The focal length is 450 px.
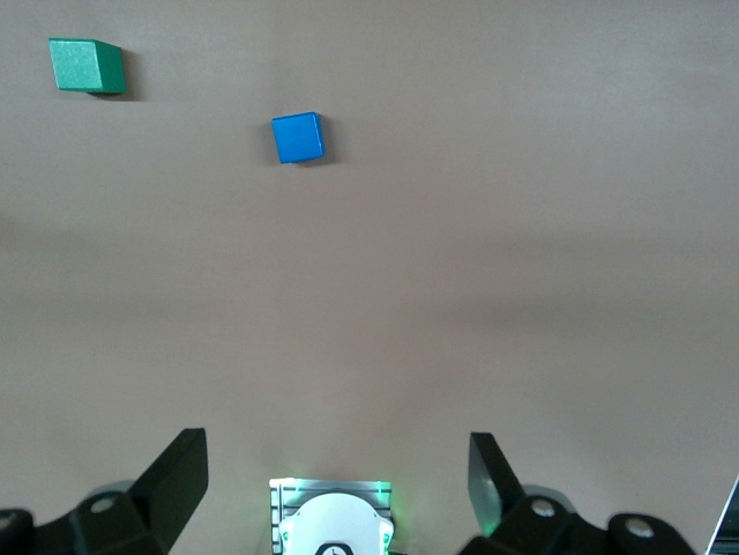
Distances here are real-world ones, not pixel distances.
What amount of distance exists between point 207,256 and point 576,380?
0.56 metres

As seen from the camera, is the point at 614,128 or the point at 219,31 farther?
the point at 614,128

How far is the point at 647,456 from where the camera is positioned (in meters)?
0.71

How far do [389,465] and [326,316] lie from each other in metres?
0.27

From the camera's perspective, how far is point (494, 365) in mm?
653

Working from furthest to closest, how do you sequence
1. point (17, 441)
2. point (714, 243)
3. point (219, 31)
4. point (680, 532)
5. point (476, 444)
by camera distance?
point (680, 532) > point (17, 441) > point (714, 243) > point (219, 31) > point (476, 444)

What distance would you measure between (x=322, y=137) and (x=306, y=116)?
3.0 cm

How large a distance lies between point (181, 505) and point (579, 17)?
0.60 m

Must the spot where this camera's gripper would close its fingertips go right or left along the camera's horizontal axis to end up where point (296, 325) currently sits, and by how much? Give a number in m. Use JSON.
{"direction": "left", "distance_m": 0.096}

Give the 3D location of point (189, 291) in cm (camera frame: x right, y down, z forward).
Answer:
(-24.8, 1.7, 60.6)

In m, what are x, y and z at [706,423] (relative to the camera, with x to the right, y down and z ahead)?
(0.523, 0.226, 0.694)

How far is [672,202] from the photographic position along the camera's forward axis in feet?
1.91

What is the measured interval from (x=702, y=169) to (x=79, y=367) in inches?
35.05

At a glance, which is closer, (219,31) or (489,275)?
(219,31)

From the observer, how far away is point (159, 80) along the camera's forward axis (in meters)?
0.52

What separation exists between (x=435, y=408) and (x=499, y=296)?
0.648 ft

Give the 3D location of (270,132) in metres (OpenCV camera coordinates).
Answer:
(-0.124, -0.179, 0.542)

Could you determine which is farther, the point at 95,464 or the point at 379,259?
the point at 95,464

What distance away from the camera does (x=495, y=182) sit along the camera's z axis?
568 millimetres

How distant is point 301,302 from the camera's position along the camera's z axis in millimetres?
614

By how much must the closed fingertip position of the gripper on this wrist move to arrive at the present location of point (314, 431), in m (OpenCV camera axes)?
(-0.078, 0.173, 0.520)

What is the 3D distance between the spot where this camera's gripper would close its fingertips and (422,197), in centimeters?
44.6

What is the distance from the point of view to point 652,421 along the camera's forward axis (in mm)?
691

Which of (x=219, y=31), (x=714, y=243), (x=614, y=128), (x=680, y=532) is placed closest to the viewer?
(x=219, y=31)

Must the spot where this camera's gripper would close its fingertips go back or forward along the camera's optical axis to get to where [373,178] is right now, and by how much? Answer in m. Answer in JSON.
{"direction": "forward", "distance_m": 0.399}

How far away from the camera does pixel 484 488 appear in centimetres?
12.9

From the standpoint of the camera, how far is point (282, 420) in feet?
2.22
